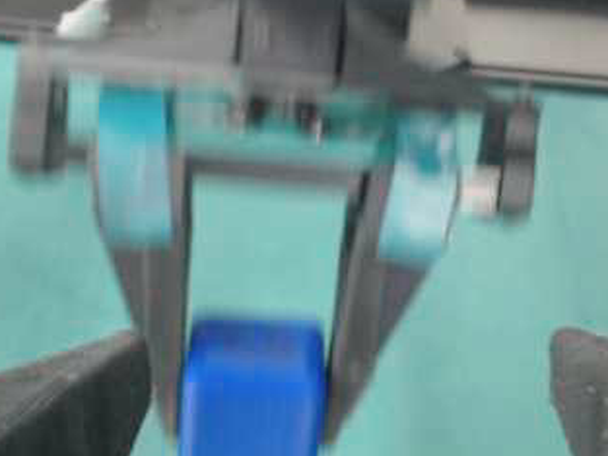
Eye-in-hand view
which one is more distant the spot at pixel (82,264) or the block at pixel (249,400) The spot at pixel (82,264).
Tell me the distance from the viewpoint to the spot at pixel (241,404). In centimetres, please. 28.0 centimetres.
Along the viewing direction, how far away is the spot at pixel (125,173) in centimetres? 28.4 centimetres.
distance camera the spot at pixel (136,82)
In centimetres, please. 28.4 centimetres.
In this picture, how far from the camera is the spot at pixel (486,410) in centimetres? 54.8 centimetres.
